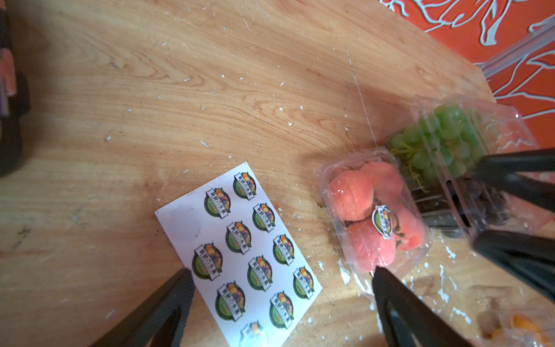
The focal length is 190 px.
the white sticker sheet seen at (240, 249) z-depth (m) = 0.144
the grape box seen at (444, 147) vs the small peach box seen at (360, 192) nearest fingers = small peach box
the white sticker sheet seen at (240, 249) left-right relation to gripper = left
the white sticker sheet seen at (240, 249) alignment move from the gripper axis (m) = left by 0.030 / down by 0.028
